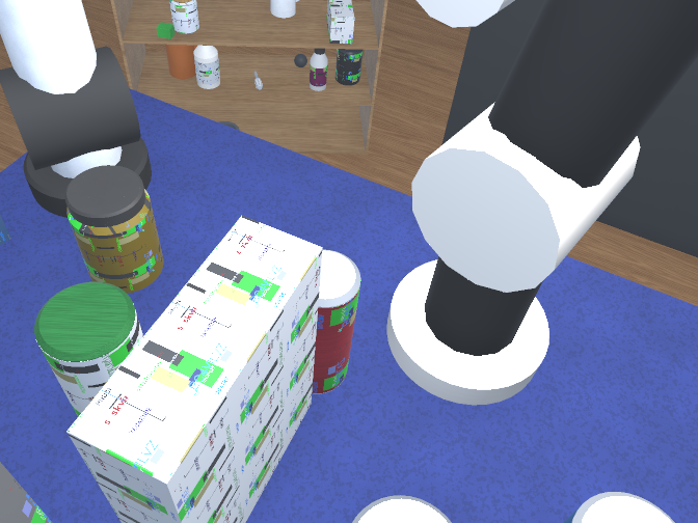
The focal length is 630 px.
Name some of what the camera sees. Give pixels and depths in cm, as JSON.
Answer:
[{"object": "jar", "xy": [114, 227], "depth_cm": 52.4}, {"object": "can", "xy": [86, 337], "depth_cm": 41.9}]

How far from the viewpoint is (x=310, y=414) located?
0.529 m

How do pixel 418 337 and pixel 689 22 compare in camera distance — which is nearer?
pixel 689 22

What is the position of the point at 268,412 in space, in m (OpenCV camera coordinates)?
(-0.052, 0.097, 0.408)

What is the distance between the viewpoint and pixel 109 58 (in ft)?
1.934

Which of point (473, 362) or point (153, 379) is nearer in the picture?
point (153, 379)

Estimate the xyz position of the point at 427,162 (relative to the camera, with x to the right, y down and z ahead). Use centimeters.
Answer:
(5.0, -6.3, 40.7)

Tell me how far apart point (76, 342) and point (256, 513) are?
0.184 meters

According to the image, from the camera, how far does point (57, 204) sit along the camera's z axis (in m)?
0.629

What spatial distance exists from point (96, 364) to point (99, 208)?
151 millimetres

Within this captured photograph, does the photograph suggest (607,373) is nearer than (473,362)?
No

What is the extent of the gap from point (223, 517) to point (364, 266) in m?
0.299

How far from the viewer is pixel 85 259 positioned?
561 millimetres

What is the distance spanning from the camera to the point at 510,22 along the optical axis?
5.116ft

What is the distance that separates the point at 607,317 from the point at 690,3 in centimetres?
39.0

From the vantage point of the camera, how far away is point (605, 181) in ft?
1.327

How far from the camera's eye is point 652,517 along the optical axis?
38.6 centimetres

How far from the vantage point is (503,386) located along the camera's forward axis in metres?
0.525
